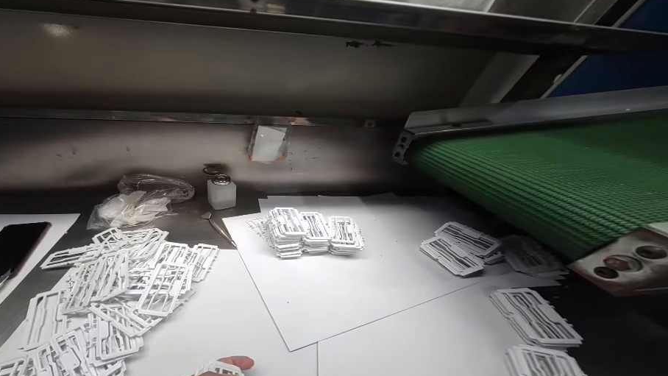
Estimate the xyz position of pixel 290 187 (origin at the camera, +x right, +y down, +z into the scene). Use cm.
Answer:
(-10.5, -0.1, 58.4)

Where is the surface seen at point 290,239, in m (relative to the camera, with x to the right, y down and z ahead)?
(-0.070, 0.114, 0.381)

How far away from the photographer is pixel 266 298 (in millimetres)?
308

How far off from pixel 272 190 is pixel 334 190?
162 mm

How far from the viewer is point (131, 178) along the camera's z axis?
15.04 inches

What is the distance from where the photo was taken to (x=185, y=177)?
44.6cm

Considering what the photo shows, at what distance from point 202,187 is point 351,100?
42.1cm

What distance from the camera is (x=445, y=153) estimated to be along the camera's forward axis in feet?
1.48

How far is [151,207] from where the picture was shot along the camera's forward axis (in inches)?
14.53

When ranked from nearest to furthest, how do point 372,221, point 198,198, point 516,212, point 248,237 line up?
point 516,212
point 248,237
point 198,198
point 372,221

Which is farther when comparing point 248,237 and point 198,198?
point 198,198

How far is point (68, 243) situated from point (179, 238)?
0.19 m

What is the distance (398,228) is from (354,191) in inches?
6.56

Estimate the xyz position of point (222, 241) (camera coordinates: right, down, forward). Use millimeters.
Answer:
(-200, 131, 386)

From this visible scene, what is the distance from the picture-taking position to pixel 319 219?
45.1 cm

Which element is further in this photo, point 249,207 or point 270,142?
point 249,207

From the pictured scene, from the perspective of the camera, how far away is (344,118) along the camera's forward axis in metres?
0.59

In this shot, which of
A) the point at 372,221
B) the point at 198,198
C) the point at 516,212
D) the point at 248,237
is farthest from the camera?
the point at 372,221

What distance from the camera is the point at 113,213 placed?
324 mm

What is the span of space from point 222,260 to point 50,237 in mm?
328

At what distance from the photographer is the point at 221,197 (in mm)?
457

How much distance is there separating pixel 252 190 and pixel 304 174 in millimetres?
137
